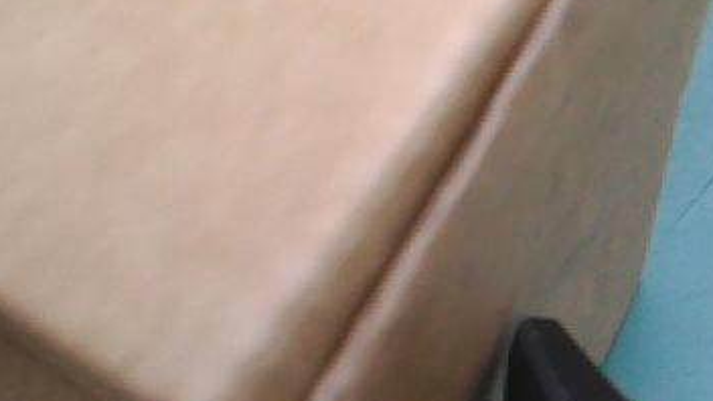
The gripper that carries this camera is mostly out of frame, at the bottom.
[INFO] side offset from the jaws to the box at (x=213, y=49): Left 15 mm.
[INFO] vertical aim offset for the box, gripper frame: Up 50 mm.
